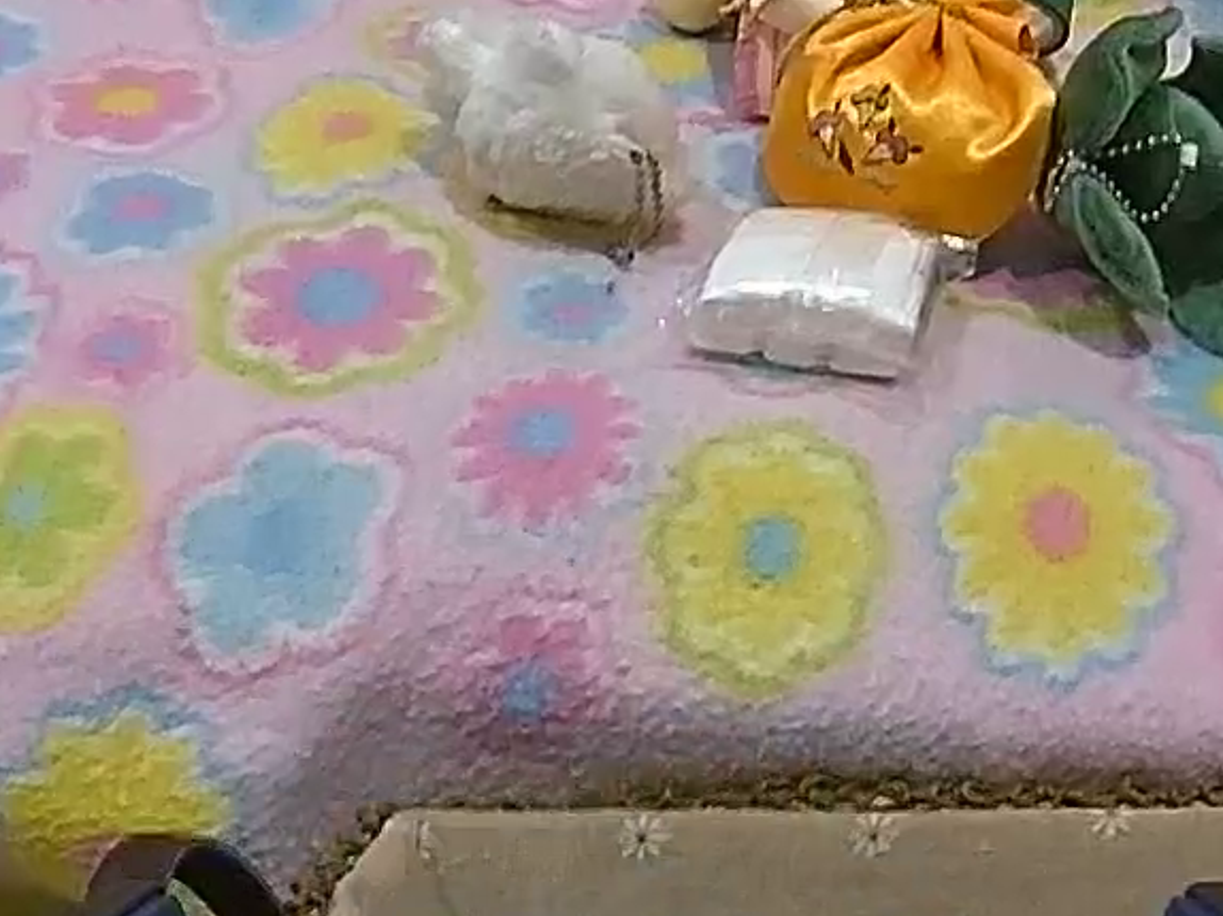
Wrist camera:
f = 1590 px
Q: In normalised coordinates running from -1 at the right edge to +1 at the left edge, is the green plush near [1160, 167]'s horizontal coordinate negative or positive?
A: Negative
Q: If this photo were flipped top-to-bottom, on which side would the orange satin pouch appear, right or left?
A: Right
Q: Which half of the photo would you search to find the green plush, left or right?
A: Right
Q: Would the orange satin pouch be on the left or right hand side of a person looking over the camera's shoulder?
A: Right
